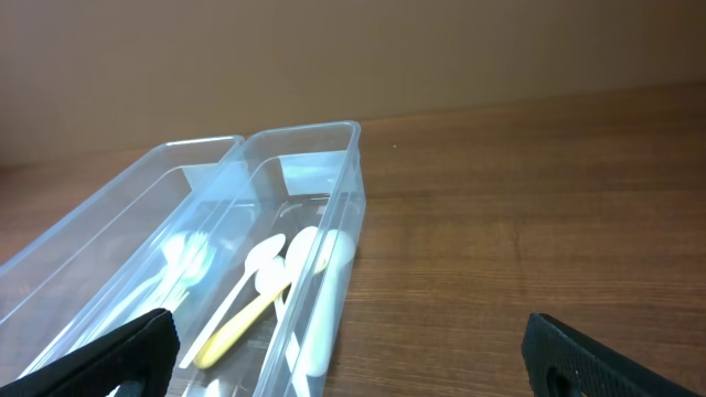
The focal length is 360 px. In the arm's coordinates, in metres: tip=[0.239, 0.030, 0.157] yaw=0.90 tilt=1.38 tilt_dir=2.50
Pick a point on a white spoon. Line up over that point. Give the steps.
White spoon: pixel (268, 248)
Where the gripper would land: below the image
Error right in the image ≈ -0.122 m
Error up in the image ≈ 0.224 m
Image right, in the arm's axes = (cos(yaw), sin(yaw)) = (cos(0.90), sin(0.90)) = (0.622, 0.783)
Image up, in the arm's axes = (-sin(yaw), cos(yaw)) = (-0.783, 0.622)
Move = error right · image right + error up · image up = -0.122 · (0.622, 0.783) + 0.224 · (-0.783, 0.622) = (-0.251, 0.044) m
Target = tip + move = (0.239, 0.030) + (-0.251, 0.044) = (-0.012, 0.074) m
Length of the move = √((-0.251)² + 0.044²) = 0.255 m
Lined up already (within 0.02 m)? 0.255 ≥ 0.02, so no
